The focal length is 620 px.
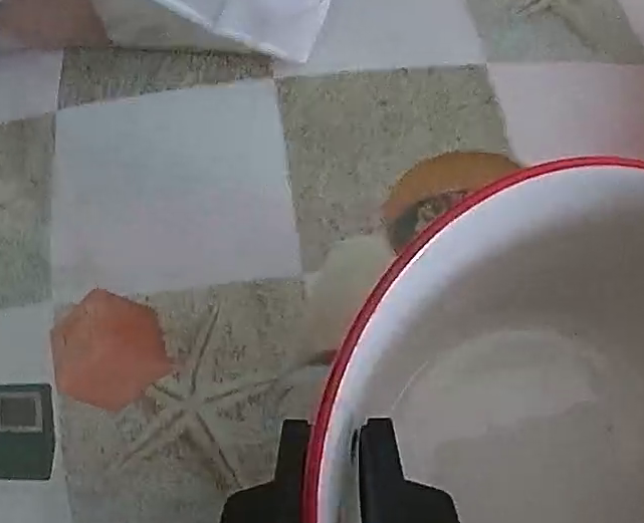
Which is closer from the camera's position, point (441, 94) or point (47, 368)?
point (47, 368)

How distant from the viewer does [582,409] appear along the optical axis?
148mm

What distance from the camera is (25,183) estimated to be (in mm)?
162

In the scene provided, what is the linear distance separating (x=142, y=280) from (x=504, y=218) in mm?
93

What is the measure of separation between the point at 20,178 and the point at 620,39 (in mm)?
205

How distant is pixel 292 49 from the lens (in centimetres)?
17.1

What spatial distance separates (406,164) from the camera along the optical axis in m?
0.171

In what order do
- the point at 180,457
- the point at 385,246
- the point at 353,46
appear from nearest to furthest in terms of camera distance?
1. the point at 180,457
2. the point at 385,246
3. the point at 353,46

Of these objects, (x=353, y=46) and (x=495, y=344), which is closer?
(x=495, y=344)

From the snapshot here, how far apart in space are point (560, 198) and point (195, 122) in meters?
0.106

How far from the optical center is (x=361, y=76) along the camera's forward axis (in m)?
0.180

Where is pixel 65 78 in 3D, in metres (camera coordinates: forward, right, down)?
(0.174, -0.080, -0.057)

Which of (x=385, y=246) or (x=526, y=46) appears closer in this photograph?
(x=385, y=246)

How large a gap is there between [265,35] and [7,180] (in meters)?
0.085

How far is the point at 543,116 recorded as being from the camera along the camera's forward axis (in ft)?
0.590

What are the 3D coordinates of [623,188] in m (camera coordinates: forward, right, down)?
(0.107, 0.057, -0.014)

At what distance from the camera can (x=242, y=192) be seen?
6.50 inches

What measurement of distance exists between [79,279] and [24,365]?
2.7cm

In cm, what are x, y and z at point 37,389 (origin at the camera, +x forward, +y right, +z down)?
(14.4, -7.3, 3.3)

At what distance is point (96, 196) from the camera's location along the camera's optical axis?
0.162 metres

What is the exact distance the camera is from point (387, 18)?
0.617 feet

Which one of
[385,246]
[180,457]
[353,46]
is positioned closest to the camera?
[180,457]

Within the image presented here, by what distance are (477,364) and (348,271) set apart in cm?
4.1
